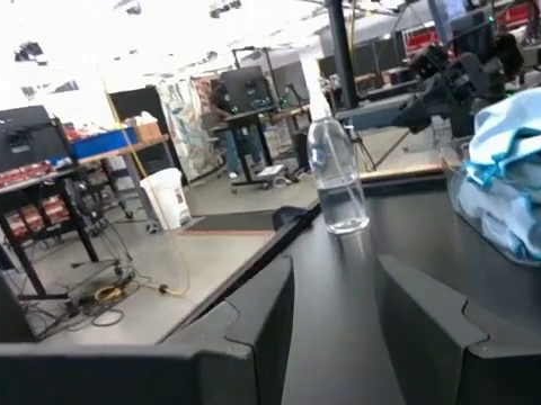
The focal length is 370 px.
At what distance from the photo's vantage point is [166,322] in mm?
2163

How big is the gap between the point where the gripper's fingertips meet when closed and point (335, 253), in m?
0.462

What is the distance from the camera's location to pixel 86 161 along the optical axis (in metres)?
3.050

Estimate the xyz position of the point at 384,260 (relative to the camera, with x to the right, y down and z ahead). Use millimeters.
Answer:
(32, 16, 99)

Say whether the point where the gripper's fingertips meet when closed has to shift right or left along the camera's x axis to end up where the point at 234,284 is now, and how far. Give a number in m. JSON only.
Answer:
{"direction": "left", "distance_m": 0.071}

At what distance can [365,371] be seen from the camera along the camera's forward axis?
1.047 ft

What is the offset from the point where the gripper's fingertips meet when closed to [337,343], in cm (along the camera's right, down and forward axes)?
(4.9, 12.4, 25.8)

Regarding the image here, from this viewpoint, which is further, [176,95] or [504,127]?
[176,95]

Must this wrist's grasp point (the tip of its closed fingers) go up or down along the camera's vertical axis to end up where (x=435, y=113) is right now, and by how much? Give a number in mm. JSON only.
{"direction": "up", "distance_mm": 154}

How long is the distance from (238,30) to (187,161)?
6.669ft

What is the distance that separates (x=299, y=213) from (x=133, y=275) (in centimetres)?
258.2

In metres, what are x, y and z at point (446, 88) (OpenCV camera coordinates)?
(0.258, -0.167, 0.512)

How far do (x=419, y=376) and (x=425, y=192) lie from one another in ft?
2.205

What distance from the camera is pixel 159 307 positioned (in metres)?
2.373

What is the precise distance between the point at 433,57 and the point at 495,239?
0.294 m

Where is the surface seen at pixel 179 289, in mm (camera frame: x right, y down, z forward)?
(-607, 591, 2519)

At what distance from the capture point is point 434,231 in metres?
0.526

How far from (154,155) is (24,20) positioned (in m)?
2.634

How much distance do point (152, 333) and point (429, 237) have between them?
1.948m

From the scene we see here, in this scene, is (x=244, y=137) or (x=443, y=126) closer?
(x=443, y=126)

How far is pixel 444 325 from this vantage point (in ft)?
0.204

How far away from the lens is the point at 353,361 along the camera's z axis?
1.102 ft

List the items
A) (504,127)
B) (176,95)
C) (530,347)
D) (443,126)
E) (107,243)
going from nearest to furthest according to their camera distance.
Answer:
(530,347)
(504,127)
(443,126)
(107,243)
(176,95)

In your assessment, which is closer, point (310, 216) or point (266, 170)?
point (310, 216)

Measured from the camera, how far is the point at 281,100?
15.420 feet

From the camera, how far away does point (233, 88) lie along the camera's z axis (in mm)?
4102

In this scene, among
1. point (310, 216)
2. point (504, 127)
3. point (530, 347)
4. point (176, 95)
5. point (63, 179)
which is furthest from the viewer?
point (176, 95)
